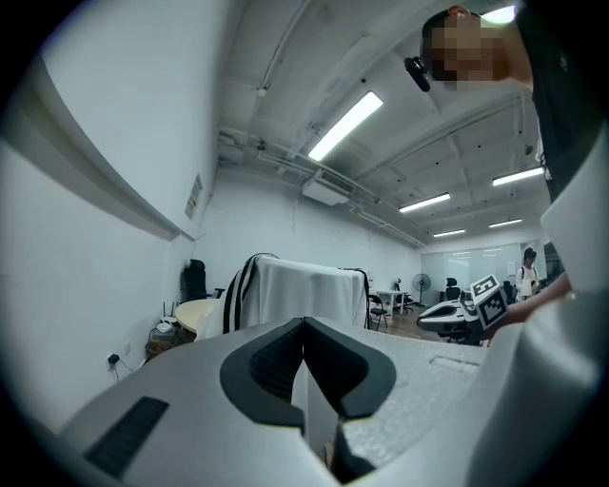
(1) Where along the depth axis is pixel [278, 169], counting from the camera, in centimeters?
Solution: 281
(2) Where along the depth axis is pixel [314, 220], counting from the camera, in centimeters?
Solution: 336
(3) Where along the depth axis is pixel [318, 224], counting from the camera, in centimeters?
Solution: 340
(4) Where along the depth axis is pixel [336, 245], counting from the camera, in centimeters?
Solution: 359
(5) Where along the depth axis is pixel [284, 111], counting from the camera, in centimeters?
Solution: 164
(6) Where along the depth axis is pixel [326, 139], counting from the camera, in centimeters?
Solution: 161
